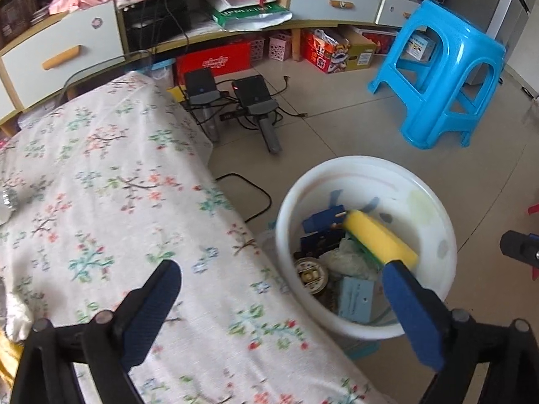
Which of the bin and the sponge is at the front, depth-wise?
the bin
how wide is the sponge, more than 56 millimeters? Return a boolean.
false
